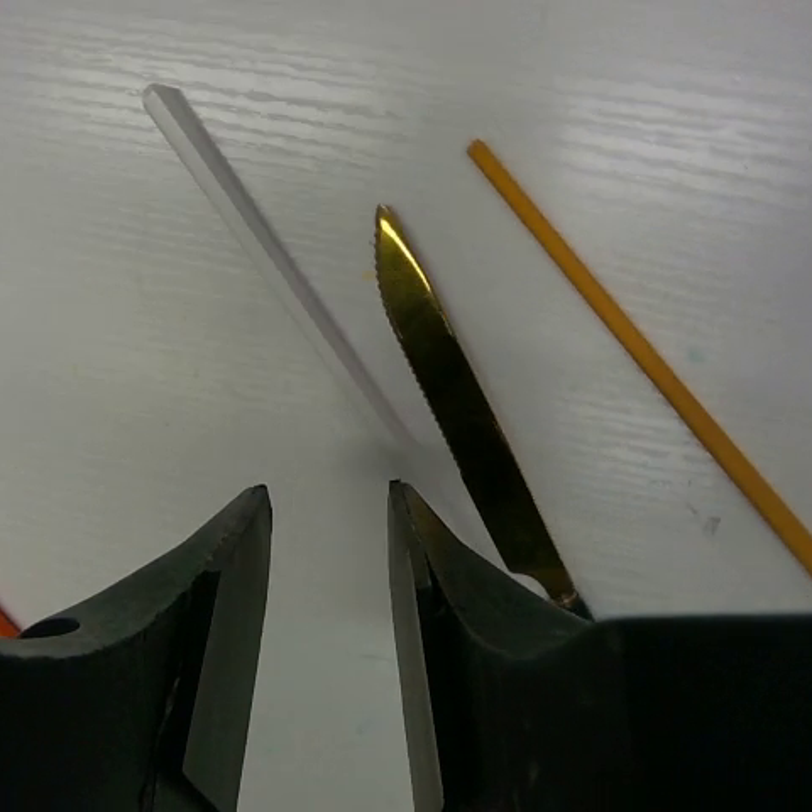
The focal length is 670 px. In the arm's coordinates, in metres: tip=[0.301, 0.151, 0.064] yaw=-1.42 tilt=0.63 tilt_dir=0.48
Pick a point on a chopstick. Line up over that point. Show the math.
Chopstick: pixel (711, 435)
Going straight down, the gripper lands at: (364, 442)
Error right in the image ≈ 0.087 m
Error up in the image ≈ 0.007 m
Image right, in the arm's axes = (cos(yaw), sin(yaw)) = (cos(-1.42), sin(-1.42)) = (0.150, -0.989)
Image up, in the arm's axes = (-sin(yaw), cos(yaw)) = (0.989, 0.150)
Move = error right * image right + error up * image up = 0.087 * (0.150, -0.989) + 0.007 * (0.989, 0.150) = (0.020, -0.085) m
New position = tip + move = (0.301, 0.151) + (0.020, -0.085) = (0.321, 0.066) m
Length of the move = sqrt(0.020^2 + (-0.085)^2) = 0.087 m
Lined up before moving (within 0.02 m)? 0.087 >= 0.02, so no
